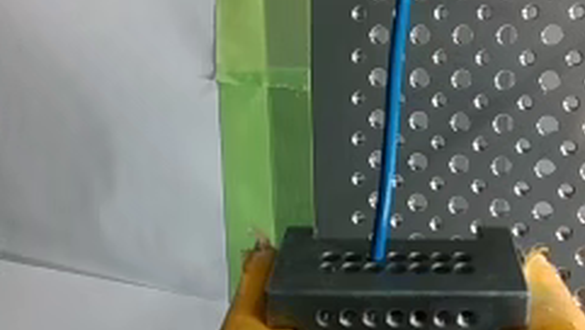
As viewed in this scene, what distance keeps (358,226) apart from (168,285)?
11.8cm

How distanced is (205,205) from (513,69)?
0.577ft

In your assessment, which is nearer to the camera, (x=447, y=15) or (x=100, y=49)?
(x=447, y=15)

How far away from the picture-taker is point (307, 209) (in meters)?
0.37

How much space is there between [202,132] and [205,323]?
0.11 meters

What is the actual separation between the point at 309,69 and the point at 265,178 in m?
0.06

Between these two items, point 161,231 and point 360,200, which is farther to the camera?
point 161,231

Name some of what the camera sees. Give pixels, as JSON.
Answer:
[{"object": "dark connector", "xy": [399, 282]}, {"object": "blue cable", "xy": [396, 110]}]

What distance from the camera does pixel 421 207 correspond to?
0.35 metres

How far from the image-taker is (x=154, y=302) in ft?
1.39

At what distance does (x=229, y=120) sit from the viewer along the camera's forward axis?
0.38 meters

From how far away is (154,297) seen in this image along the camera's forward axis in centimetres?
42.2

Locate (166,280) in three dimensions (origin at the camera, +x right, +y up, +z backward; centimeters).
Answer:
(-6.9, -6.4, -41.6)

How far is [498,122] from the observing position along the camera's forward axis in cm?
33.1

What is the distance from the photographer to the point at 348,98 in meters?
0.35

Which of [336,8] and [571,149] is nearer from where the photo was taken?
[571,149]

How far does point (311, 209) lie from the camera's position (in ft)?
1.22

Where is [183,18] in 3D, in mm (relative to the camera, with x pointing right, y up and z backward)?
(-55, 75, -384)
